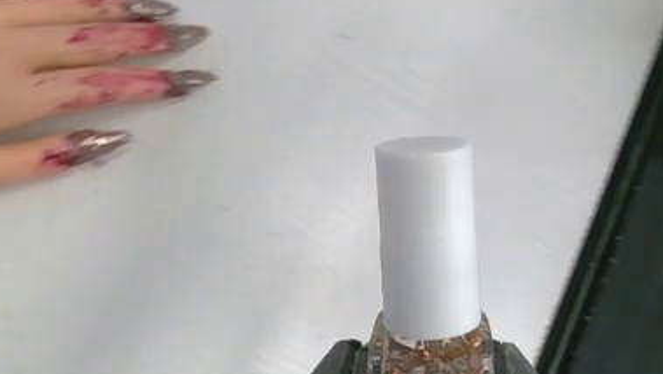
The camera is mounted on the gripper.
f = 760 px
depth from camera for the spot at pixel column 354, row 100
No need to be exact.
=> 410 millimeters.
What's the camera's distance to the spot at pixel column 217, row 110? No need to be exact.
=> 392 millimeters.
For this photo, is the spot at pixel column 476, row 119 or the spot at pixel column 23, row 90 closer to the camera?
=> The spot at pixel column 23, row 90.
